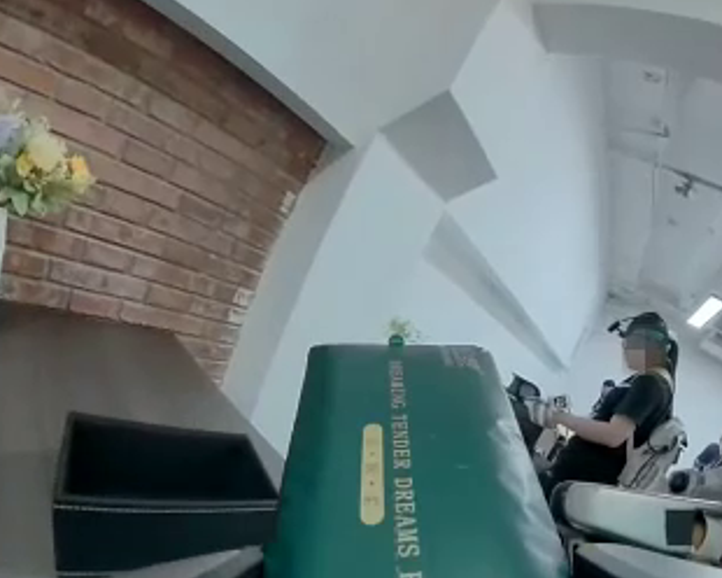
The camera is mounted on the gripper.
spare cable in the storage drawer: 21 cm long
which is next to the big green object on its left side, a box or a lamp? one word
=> box
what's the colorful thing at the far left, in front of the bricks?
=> a bunch of flowers
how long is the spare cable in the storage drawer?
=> 21 cm
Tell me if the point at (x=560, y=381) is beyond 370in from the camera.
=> no
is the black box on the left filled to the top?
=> no, it looks empty
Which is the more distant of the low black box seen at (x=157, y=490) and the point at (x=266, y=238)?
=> the point at (x=266, y=238)
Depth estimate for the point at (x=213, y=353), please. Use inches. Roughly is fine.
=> about 40in
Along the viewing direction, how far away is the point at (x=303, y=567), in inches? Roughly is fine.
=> about 3in
